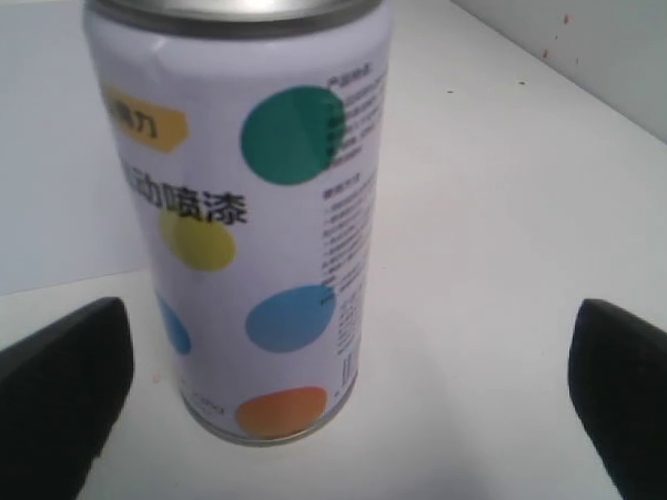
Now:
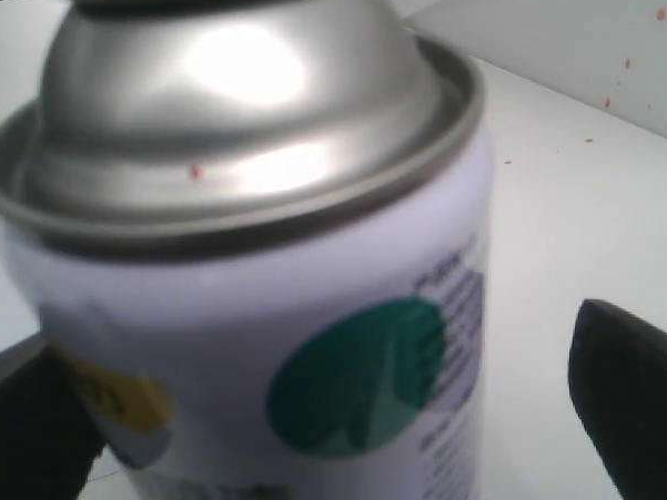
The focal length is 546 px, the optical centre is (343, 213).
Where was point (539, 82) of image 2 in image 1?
[494, 27]
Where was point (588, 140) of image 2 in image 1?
[521, 82]
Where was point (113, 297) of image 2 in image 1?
[165, 55]
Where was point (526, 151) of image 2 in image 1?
[468, 85]
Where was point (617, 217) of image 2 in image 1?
[526, 146]
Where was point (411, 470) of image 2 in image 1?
[316, 210]
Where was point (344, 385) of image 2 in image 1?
[283, 134]
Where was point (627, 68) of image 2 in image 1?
[565, 23]
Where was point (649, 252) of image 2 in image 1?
[543, 174]
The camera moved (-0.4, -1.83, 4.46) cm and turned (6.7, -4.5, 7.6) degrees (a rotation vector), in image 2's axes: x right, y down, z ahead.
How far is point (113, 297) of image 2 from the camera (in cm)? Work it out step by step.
Match in image 1: (165, 55)
Lens distortion: small
Without the rotation = (165, 55) rotated by (-6.7, 4.5, -7.6) degrees = (201, 146)
Shift in y = 146 - 297 = -151 px
Pixels from centre = 146 - 213 = -67 px
Depth = (focal length × move down - pixels from centre × move ahead) / shift = (546 × (-1.83) - (-67) × 4.46) / (-151) = (-999.18 - (-298.82)) / (-151) = -700.36 / (-151) = 4.6 cm
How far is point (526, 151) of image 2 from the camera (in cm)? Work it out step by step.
Match in image 1: (468, 85)
Lens distortion: small
Without the rotation = (468, 85) rotated by (-6.7, 4.5, -7.6) degrees = (497, 131)
Shift in x = 497 - 526 = -29 px
Pixels from centre = 497 - 343 = 154 px
Depth = (focal length × move right - pixels from centre × move ahead) / shift = (546 × (-0.4) - 154 × 4.46) / (-29) = (-218.4 - 686.84) / (-29) = -905.24 / (-29) = 31.2 cm
